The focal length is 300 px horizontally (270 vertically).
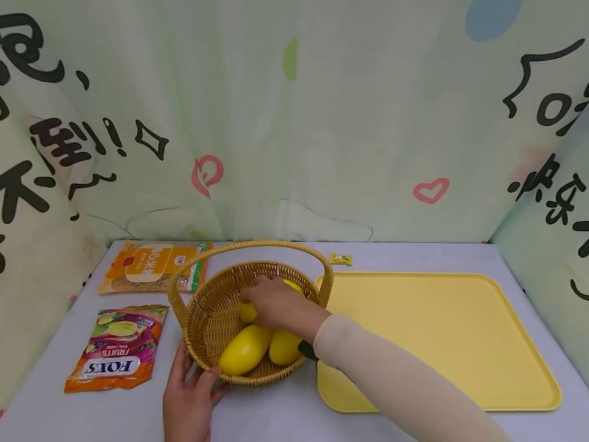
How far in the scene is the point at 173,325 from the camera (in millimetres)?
612

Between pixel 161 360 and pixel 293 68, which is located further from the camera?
pixel 161 360

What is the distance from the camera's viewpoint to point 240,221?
2.405ft

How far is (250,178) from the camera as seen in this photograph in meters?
0.66

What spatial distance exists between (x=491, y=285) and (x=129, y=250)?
0.83 metres

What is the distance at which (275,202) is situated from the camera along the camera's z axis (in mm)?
705

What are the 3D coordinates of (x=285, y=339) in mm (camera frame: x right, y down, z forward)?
(-15, 233, 529)

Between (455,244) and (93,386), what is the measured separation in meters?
0.88

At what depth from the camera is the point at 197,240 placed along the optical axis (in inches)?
30.16

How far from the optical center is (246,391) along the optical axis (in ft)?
1.68

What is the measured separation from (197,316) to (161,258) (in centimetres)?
18.8

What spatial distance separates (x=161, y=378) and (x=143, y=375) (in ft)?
0.10

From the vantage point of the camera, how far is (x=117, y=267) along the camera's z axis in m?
0.68

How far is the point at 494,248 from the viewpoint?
2.541 ft

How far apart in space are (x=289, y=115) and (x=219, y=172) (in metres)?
0.21

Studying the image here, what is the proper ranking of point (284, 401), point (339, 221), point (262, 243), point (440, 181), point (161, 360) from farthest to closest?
point (339, 221) > point (440, 181) > point (161, 360) > point (284, 401) > point (262, 243)

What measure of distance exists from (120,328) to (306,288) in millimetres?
358

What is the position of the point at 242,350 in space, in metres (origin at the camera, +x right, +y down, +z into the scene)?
(-0.090, 0.249, 0.524)

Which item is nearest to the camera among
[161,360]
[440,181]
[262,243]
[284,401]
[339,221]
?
[262,243]

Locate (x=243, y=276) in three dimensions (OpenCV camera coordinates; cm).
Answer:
(-10.9, 13.3, 65.6)

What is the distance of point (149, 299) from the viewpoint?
2.156 ft

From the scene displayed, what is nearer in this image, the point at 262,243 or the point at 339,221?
the point at 262,243

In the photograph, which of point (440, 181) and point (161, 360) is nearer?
point (161, 360)
